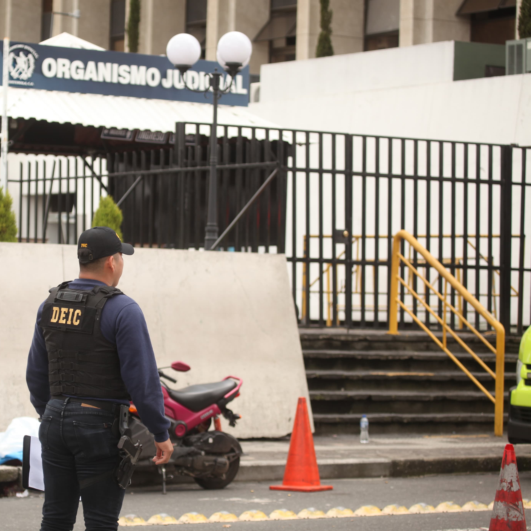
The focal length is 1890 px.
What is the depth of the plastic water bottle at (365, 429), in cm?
2009.4
